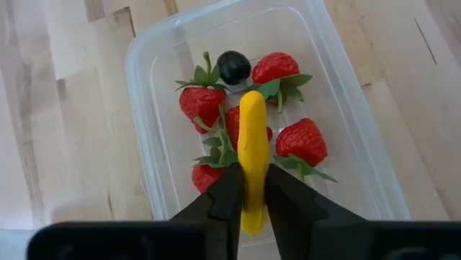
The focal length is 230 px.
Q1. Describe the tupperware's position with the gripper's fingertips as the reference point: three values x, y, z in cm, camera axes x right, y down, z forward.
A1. (1.2, -12.2, 12.0)

